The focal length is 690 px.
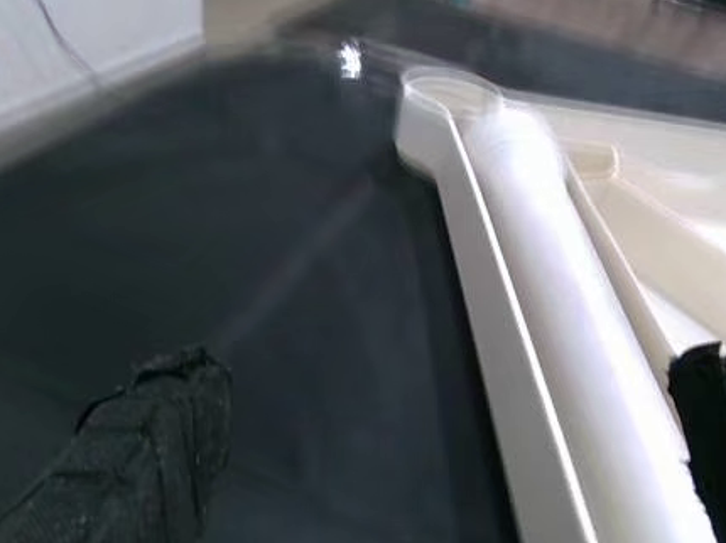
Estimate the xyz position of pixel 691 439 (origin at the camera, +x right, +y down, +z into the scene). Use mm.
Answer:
(46, 23, 93)

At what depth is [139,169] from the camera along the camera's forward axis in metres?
0.32

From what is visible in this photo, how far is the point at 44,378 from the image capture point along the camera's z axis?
0.702 ft

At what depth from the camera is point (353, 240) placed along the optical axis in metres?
0.30

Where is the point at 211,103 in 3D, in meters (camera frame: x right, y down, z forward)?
(-0.081, -0.091, 0.384)

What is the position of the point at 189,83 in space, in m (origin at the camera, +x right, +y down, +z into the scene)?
(-0.097, -0.105, 0.400)

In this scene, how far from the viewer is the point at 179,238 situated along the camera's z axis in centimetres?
28.0

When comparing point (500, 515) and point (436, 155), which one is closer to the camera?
point (500, 515)

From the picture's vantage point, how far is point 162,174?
12.49 inches

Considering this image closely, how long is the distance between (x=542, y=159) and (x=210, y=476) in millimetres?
237

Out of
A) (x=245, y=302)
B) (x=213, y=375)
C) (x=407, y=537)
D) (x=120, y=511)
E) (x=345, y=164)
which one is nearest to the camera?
(x=120, y=511)

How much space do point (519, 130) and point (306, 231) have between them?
105 millimetres

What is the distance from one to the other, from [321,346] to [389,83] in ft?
0.82

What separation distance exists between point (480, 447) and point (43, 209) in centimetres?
19.5

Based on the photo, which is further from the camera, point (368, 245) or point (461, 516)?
point (368, 245)

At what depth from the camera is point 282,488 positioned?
0.19 meters

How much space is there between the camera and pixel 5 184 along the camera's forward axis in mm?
293

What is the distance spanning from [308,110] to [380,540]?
10.60 inches

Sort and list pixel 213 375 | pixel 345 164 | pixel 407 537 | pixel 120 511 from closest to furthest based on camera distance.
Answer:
1. pixel 120 511
2. pixel 213 375
3. pixel 407 537
4. pixel 345 164

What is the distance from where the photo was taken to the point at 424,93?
0.35m

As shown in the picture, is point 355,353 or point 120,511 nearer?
point 120,511

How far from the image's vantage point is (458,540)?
0.611 feet

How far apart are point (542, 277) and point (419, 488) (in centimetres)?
8.3
